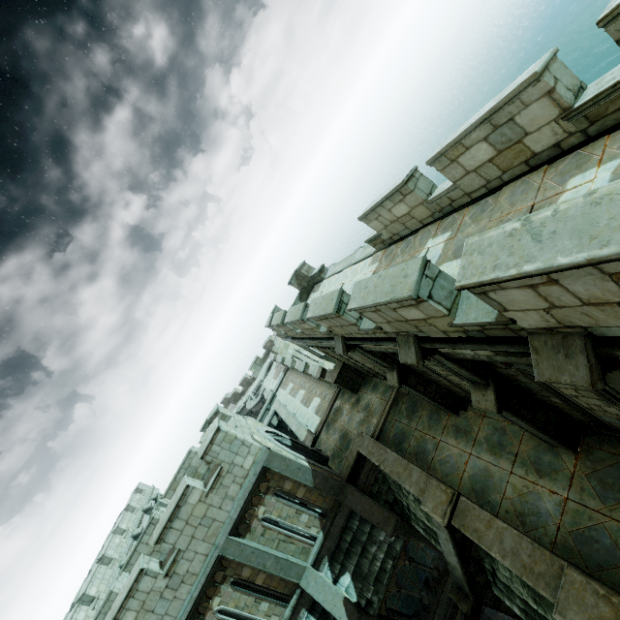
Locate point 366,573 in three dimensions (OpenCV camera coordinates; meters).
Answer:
(2.10, 9.79, 11.49)

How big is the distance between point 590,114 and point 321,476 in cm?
1255

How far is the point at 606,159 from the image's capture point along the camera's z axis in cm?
428

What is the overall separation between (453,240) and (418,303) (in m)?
2.98

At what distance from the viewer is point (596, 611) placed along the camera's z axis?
4.85m

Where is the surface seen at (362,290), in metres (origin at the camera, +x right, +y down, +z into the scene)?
(1.02, -0.38, 5.98)

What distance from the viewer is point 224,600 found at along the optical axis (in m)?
11.0

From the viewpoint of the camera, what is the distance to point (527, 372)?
217 inches

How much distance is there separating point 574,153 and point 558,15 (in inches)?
4461

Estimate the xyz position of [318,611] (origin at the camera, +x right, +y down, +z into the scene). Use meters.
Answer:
(0.31, 11.19, 11.50)

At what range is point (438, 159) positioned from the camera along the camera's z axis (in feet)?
20.7

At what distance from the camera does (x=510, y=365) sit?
5.54 m

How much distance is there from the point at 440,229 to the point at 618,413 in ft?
15.8

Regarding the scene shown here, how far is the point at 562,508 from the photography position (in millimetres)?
6590

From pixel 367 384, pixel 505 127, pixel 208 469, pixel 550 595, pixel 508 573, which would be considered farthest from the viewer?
pixel 367 384

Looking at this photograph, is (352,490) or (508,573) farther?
(352,490)

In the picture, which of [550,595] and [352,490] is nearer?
[550,595]

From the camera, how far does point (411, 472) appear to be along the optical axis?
9.78 meters

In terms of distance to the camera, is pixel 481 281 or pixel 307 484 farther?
pixel 307 484

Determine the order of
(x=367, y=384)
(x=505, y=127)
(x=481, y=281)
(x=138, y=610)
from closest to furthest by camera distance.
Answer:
(x=481, y=281), (x=505, y=127), (x=138, y=610), (x=367, y=384)

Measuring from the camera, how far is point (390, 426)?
12867 millimetres

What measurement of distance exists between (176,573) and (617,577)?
1180cm

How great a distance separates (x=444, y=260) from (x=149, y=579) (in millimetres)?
13300
